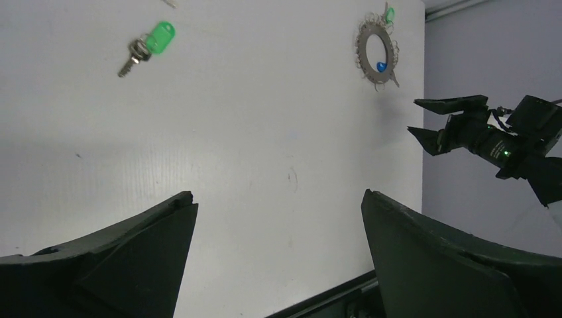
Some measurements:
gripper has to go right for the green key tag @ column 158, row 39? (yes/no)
No
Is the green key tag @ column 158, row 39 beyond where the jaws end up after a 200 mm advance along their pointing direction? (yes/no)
Yes
